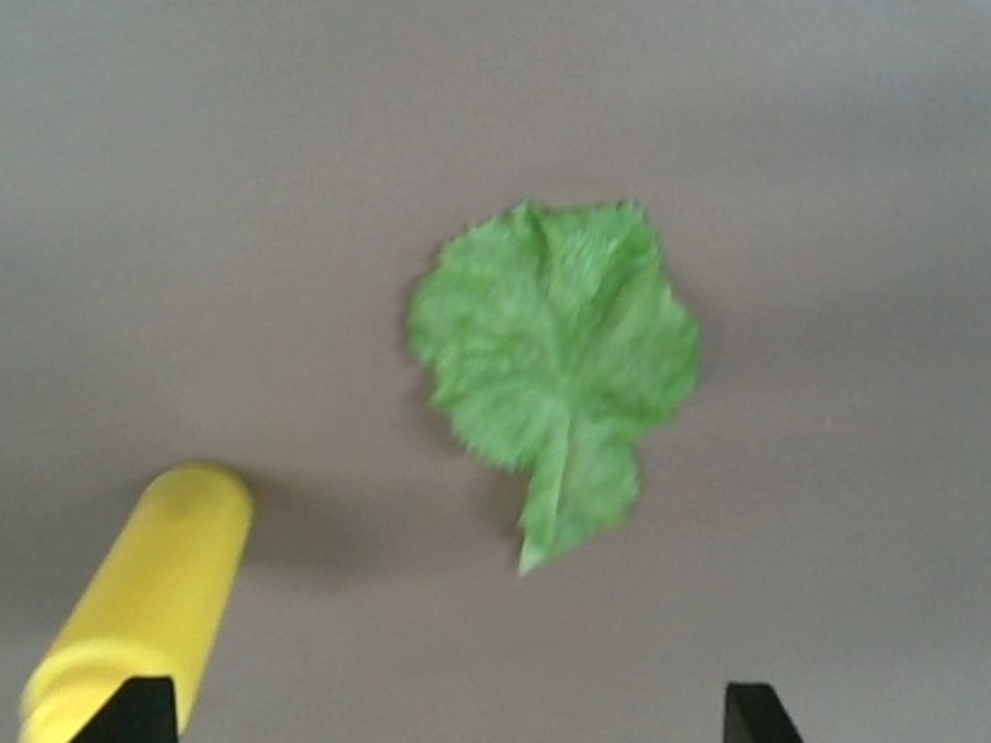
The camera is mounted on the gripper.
| measured depth of the leaf | 38.9 cm |
| the leaf horizontal side vs hand | Right |
| Fingers up or down in cam image for the leaf | Up |
